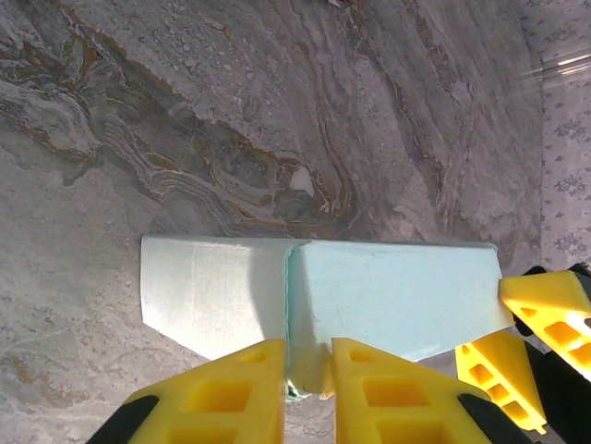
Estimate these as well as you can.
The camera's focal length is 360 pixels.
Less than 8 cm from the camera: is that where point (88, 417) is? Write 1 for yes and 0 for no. 0
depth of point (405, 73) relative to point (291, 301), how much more 24.1 cm
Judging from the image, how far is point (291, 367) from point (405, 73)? 31.8 cm
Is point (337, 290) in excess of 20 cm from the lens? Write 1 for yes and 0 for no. 0
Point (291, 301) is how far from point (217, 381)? 3.2 cm
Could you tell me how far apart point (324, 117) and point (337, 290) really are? 18.1 cm
